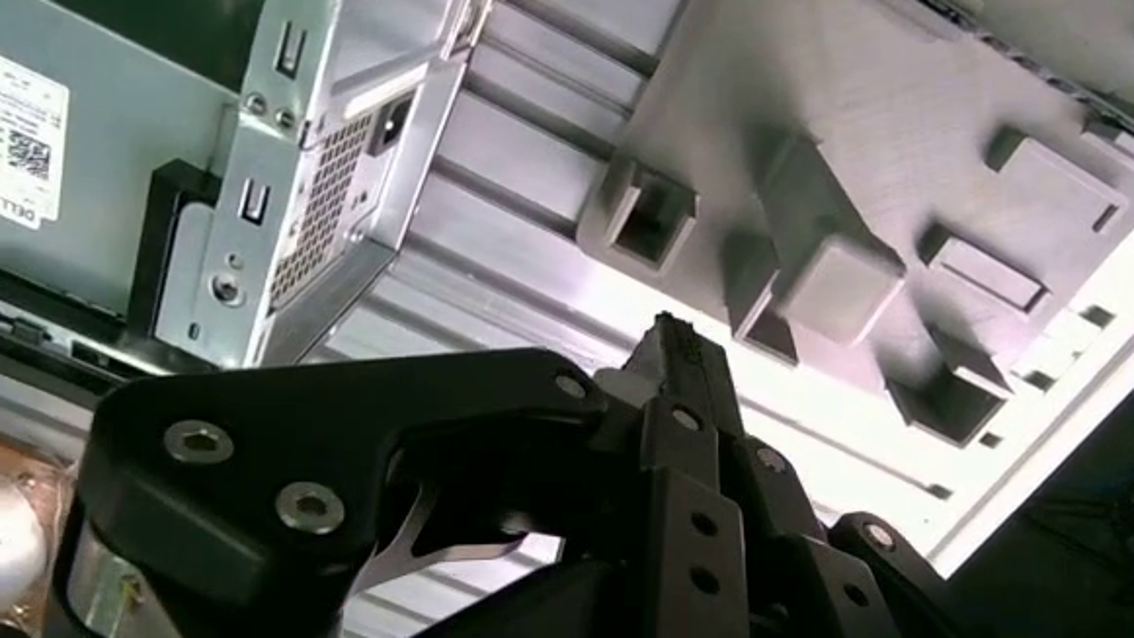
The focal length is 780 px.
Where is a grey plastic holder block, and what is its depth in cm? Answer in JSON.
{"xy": [1039, 174], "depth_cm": 31.8}
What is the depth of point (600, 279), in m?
0.371
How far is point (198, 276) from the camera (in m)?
0.198
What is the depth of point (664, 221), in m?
0.334
